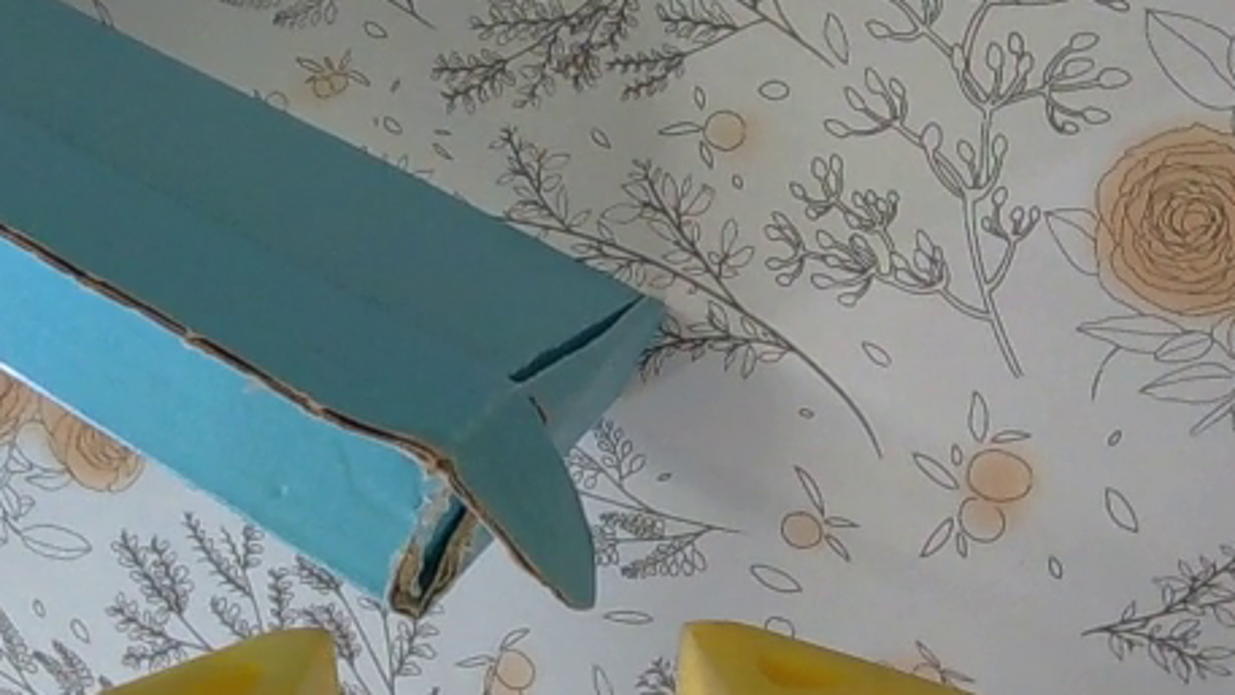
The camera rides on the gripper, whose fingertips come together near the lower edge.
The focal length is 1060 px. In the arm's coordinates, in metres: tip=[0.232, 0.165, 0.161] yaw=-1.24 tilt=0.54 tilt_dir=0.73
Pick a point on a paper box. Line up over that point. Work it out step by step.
Paper box: at (368, 366)
Spot straight below the gripper: (650, 464)
Gap right in the picture ≈ -0.014 m
Gap up in the picture ≈ 0.027 m
Picture right, in the arm's axes = (cos(yaw), sin(yaw)) = (cos(-1.24), sin(-1.24)) = (0.325, -0.946)
Picture up, in the arm's axes = (-sin(yaw), cos(yaw)) = (0.946, 0.325)
Move = gap right · picture right + gap up · picture up = -0.014 · (0.325, -0.946) + 0.027 · (0.946, 0.325) = (0.021, 0.022) m
Goal = tip + move = (0.232, 0.165) + (0.021, 0.022) = (0.253, 0.187) m
Distance to move = √(0.021² + 0.022²) = 0.030 m
Already lined up (within 0.02 m)? 0.030 ≥ 0.02, so no
